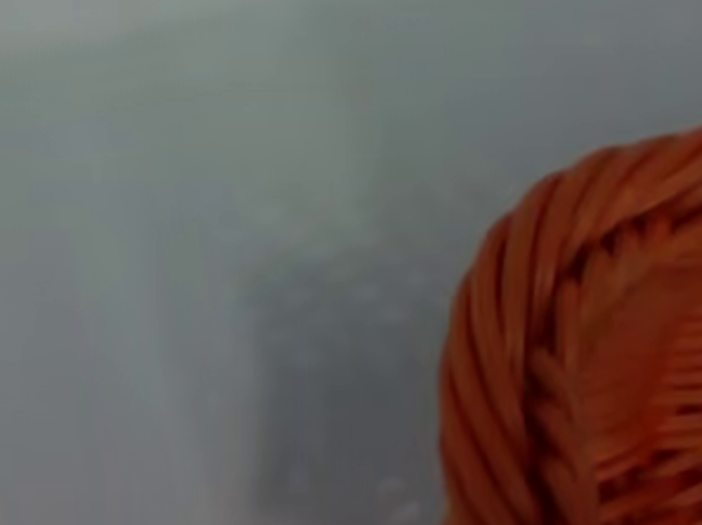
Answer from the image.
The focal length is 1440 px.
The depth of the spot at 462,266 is 28.4 cm.
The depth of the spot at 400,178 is 28.9 cm.
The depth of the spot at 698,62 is 32.6 cm.
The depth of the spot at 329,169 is 28.5 cm.
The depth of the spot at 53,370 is 25.0 cm.
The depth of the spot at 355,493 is 25.7 cm.
